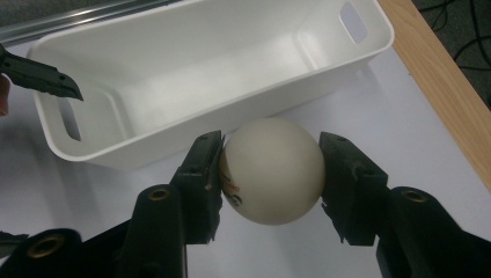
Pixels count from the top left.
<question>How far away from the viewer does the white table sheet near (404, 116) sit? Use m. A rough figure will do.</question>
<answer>0.30 m.</answer>
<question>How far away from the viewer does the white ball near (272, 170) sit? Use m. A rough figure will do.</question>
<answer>0.08 m.</answer>
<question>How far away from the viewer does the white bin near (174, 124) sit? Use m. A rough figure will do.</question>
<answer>0.17 m.</answer>
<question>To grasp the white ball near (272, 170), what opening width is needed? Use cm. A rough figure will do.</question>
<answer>4 cm.</answer>
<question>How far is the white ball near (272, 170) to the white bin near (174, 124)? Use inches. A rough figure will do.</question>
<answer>4 in.</answer>
